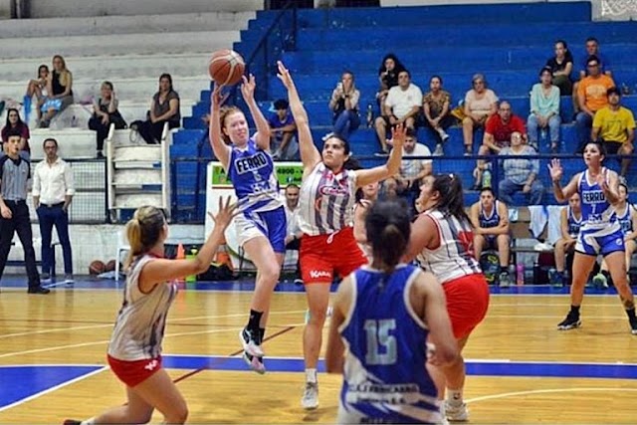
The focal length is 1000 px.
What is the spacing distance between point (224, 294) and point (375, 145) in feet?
13.7

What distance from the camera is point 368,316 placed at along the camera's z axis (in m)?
3.62

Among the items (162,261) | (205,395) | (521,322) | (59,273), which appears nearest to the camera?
(162,261)

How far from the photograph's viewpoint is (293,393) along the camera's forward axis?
269 inches

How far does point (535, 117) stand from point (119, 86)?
300 inches

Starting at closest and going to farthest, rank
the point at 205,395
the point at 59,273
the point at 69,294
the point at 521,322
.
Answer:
the point at 205,395, the point at 521,322, the point at 69,294, the point at 59,273

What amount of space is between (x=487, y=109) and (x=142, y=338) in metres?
11.1

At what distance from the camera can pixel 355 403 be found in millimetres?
3598

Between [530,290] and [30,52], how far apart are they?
1141 centimetres

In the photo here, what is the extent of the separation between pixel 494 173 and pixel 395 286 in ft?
35.5

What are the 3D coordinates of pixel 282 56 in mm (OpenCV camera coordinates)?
(-647, -2782, 17828)

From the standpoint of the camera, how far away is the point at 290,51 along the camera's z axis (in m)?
18.1

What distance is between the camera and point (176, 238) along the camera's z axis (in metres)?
15.0

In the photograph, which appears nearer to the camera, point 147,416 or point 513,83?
point 147,416

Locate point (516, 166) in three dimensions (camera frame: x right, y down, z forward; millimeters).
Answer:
(2804, -650, 14211)

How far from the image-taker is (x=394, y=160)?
6.57m

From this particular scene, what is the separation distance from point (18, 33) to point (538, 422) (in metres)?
16.9

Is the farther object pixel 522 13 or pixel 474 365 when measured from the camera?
pixel 522 13

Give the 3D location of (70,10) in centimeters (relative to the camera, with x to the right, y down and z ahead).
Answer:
(-525, -427, 2117)

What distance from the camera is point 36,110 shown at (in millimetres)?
17766

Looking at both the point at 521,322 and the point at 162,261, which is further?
the point at 521,322

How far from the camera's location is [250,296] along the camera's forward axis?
12.6 m

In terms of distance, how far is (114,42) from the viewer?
19.3 meters
